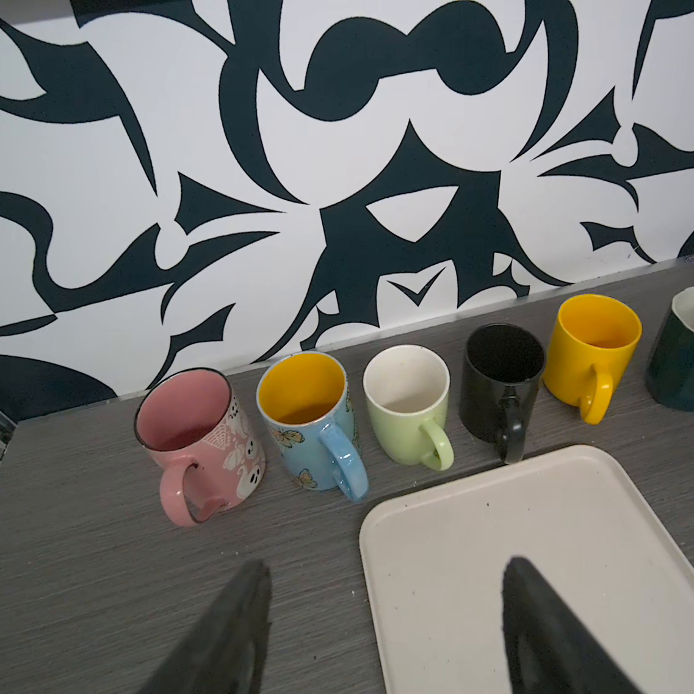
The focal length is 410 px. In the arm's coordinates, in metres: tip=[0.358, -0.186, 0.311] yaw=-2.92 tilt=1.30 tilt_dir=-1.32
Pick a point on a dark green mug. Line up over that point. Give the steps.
Dark green mug: at (688, 354)
Spot straight below the gripper: below the image
Offset right in the image ≈ 0.290 m
Offset up in the image ≈ 0.259 m
Image right, in the arm's axes = (cos(yaw), sin(yaw)) = (cos(-2.92), sin(-2.92)) = (-0.976, -0.220)
Image up, in the arm's axes = (-sin(yaw), cos(yaw)) = (0.220, -0.976)
Move = offset right · image right + offset up · image up = 0.290 · (-0.976, -0.220) + 0.259 · (0.220, -0.976) = (-0.226, -0.317) m
Goal = tip + move = (0.358, -0.186) + (-0.226, -0.317) = (0.132, -0.503) m
Distance to move = √((-0.226)² + (-0.317)²) = 0.389 m
Already lined up (within 0.02 m)? 0.389 ≥ 0.02, so no
